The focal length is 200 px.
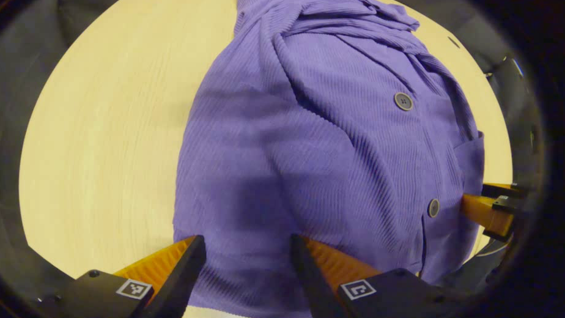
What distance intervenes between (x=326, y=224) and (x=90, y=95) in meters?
0.331

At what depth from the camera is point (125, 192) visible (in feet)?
0.462

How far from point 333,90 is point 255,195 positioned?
0.128m

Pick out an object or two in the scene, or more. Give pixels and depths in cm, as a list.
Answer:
- purple ribbed garment (323, 137): 15.6 cm
- light wooden table (103, 149): 14.6 cm

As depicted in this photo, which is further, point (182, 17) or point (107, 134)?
point (182, 17)

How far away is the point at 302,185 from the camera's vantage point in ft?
0.481

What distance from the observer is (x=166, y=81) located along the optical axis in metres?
0.168

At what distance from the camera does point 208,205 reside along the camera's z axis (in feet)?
0.464

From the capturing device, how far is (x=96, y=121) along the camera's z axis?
0.494ft

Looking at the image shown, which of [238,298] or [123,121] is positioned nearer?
[238,298]

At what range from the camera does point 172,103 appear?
0.163m

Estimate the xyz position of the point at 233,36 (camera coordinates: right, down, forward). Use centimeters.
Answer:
(-5.1, -16.9, 18.8)

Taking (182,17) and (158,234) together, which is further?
(182,17)

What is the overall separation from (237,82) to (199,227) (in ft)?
0.473

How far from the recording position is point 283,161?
14.9cm

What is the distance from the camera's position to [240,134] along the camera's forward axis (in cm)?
15.5

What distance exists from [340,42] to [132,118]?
0.258m

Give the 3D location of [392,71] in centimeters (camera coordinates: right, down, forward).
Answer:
(13.6, -11.5, 18.3)
